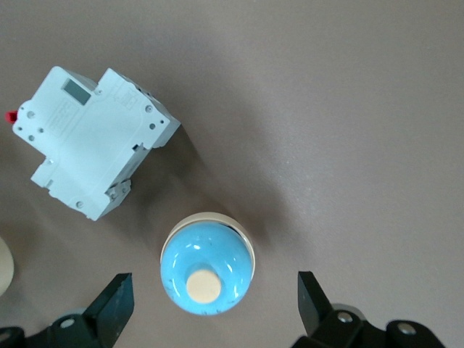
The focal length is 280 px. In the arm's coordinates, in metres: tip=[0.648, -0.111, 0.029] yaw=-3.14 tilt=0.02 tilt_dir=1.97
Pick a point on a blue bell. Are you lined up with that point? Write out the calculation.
Blue bell: pixel (206, 272)
Where the gripper would land: (215, 277)
Gap right in the image ~ -0.004 m
Gap up in the image ~ 0.005 m
Image right, in the arm's axes = (cos(yaw), sin(yaw)) = (cos(-3.14), sin(-3.14)) = (-1.000, -0.002)
Image up, in the arm's axes = (-sin(yaw), cos(yaw)) = (0.002, -1.000)
Move = gap right * image right + gap up * image up = -0.004 * (-1.000, -0.002) + 0.005 * (0.002, -1.000) = (0.004, -0.005) m
New position = tip + move = (0.648, -0.111) + (0.004, -0.005) = (0.652, -0.116) m
Length of the move = sqrt(0.004**2 + (-0.005)**2) = 0.006 m
Lined up (within 0.02 m)? 0.006 < 0.02, so yes
